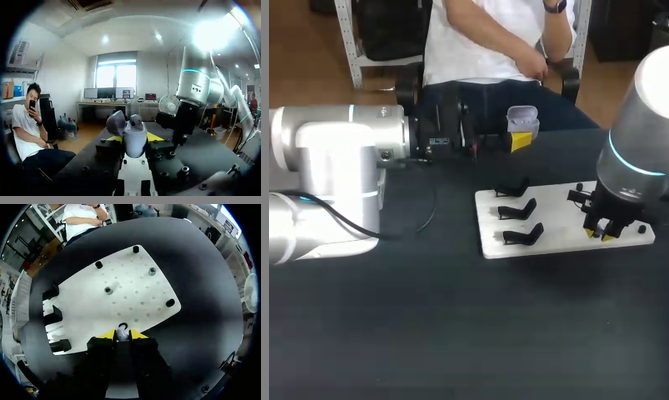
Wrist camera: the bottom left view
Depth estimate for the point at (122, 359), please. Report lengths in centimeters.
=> 11.8 centimeters.
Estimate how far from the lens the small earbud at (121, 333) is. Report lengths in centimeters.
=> 10.2 centimeters.
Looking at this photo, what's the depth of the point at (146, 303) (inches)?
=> 5.2 inches.
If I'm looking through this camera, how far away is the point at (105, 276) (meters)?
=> 0.152 meters.
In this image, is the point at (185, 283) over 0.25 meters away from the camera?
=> No.
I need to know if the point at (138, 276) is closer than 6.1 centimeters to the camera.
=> No.
